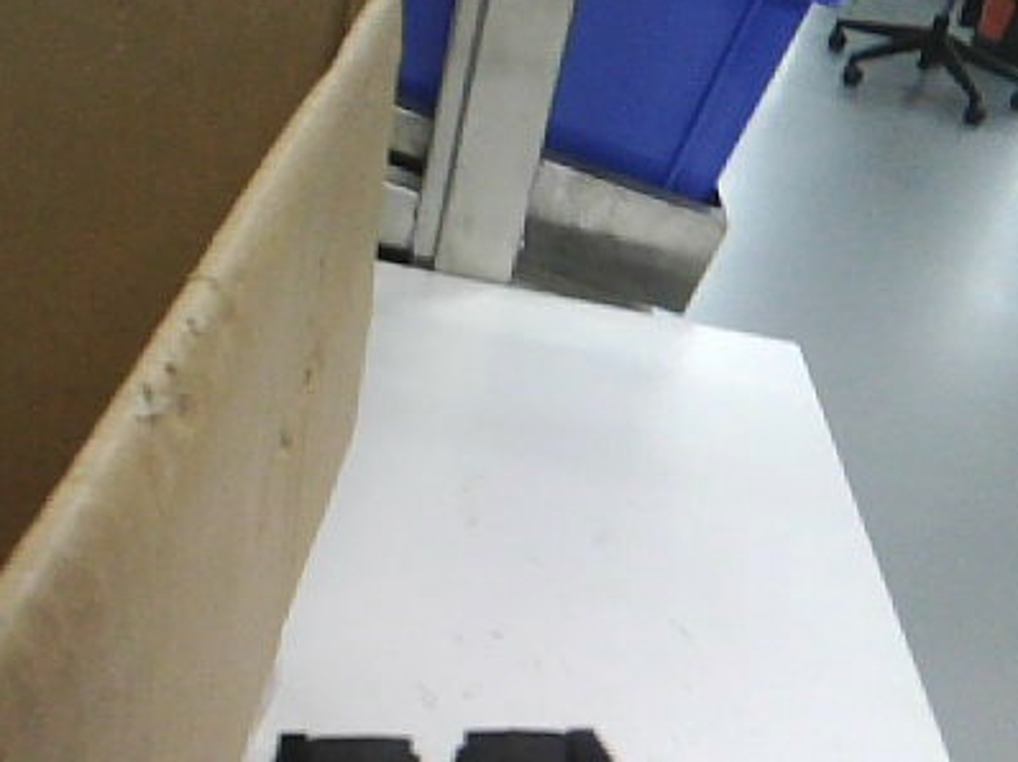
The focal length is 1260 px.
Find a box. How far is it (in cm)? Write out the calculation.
Pixel: (691, 11)
Edge pixels: (573, 22), (767, 81)
Size in pixels = √((767 − 573)² + (81 − 22)²) = 203 px
Physical size ≈ 11.5 cm
Distance = focal length × physical size / size in pixels = 1260 × 11.5 / 203 = 71.4 cm
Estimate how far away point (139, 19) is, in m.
0.330
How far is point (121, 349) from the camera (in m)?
0.383
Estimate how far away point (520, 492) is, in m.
0.612
